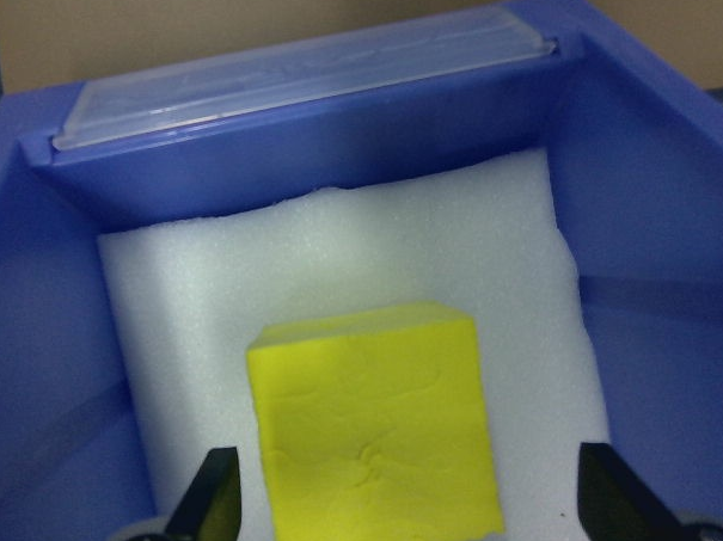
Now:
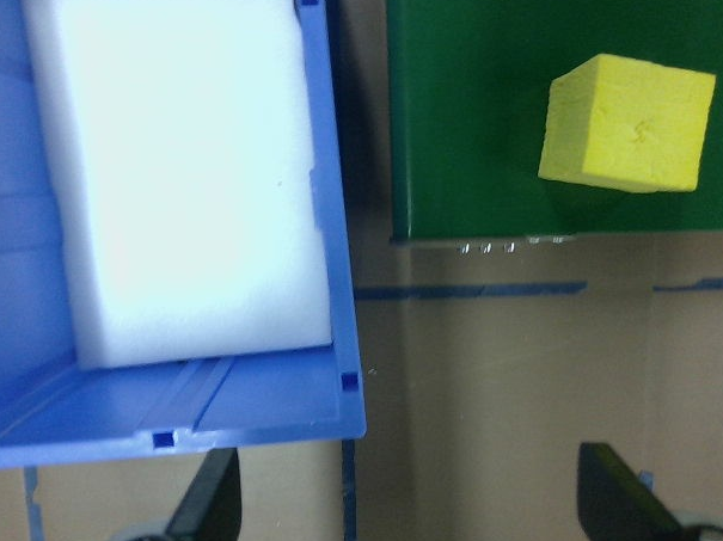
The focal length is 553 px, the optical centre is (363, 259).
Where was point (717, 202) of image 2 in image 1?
out of view
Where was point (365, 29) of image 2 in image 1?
hidden
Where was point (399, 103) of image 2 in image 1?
out of view
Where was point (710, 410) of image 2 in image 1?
out of view
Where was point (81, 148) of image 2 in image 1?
hidden
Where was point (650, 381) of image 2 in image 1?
out of view
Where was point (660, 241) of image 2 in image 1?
out of view
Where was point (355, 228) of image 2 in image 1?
hidden
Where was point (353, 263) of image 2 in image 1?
out of view
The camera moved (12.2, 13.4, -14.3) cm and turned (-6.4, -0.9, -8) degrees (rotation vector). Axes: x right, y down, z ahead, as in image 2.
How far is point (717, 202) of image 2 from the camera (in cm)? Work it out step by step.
Match in image 1: out of view, so can't triangulate
Estimated depth ≈ 34.0 cm
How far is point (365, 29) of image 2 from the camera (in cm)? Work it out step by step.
Match in image 1: hidden, so can't triangulate
Estimated depth ≈ 38.6 cm
